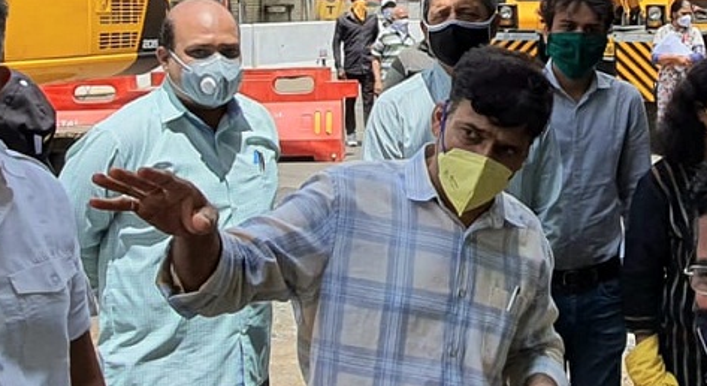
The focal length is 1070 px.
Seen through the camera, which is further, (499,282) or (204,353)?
(204,353)

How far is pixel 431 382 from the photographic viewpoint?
211cm

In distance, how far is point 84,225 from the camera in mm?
2818

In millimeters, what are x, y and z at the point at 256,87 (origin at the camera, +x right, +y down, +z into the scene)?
(-969, -1051, 10699)

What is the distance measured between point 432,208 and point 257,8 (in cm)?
2442

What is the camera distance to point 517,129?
2.16 m

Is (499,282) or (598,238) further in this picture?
(598,238)

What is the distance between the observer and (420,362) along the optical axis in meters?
2.12

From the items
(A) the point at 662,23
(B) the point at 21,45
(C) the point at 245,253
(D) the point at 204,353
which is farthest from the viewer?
(A) the point at 662,23

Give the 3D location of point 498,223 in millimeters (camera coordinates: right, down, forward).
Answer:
(285, 62, 2217)

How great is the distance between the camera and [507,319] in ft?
7.15

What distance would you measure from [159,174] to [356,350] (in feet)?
2.13

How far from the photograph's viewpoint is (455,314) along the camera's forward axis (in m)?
2.14

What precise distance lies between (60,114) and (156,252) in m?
7.53

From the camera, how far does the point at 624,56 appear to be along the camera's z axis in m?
13.2

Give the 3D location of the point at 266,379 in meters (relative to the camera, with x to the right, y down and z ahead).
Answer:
(-0.25, 0.53, 3.05)

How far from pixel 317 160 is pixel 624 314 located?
7.98 metres

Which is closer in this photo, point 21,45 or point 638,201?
point 638,201

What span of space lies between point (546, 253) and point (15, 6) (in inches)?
224

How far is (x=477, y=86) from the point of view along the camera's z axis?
2.17 m

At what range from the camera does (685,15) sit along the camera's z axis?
47.7ft

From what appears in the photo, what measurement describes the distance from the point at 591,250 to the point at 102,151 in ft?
5.21

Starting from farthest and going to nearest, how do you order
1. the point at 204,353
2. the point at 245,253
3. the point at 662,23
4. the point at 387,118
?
the point at 662,23, the point at 387,118, the point at 204,353, the point at 245,253
